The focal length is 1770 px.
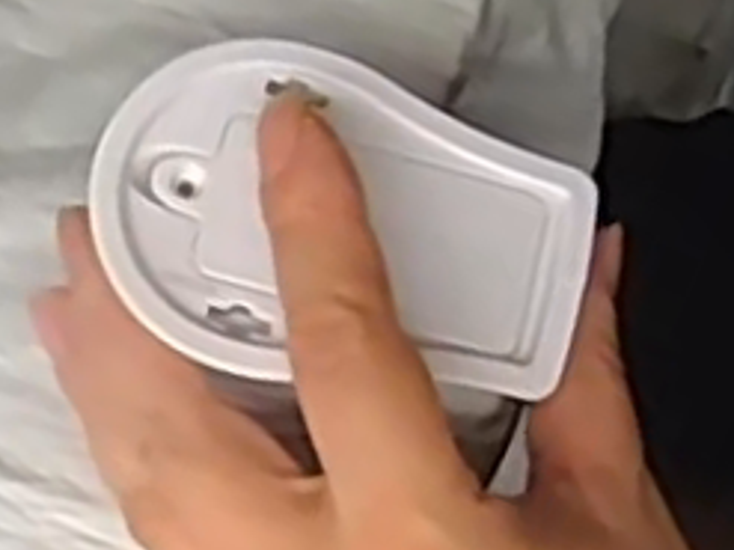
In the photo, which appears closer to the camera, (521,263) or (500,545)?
(500,545)

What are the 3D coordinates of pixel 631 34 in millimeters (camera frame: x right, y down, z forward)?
(136, -124, 938)

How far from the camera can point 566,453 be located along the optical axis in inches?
12.75

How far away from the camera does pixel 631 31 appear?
93.3 centimetres

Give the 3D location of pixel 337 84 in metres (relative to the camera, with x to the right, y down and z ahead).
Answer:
(-0.006, -0.035, 0.327)

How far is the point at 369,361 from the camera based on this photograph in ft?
0.96

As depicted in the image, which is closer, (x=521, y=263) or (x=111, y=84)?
(x=521, y=263)

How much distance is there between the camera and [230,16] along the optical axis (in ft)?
1.26

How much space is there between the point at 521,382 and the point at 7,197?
0.12m

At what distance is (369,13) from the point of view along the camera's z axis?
0.39 meters

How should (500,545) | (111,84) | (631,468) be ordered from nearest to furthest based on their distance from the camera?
(500,545), (631,468), (111,84)

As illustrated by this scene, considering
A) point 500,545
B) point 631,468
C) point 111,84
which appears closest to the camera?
point 500,545

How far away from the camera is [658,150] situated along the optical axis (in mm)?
610

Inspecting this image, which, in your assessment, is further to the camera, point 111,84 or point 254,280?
point 111,84

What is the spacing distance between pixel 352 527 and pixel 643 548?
0.175ft

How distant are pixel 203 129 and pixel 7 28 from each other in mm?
79

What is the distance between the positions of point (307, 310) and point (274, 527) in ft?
0.12

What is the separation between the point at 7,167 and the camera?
1.213ft

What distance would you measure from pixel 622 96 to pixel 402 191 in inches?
24.81

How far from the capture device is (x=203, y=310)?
311 millimetres

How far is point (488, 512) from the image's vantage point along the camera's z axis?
0.29 meters

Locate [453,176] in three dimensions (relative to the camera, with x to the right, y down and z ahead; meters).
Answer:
(0.016, -0.018, 0.327)

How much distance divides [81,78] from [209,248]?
8.0 centimetres
